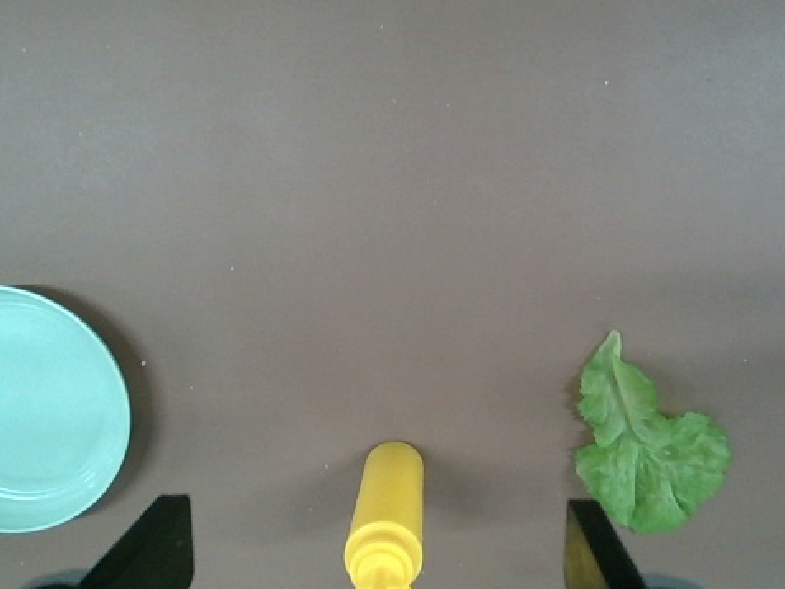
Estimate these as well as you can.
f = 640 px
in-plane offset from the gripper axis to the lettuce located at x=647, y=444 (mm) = right: 188, down: 107
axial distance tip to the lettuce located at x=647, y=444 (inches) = 13
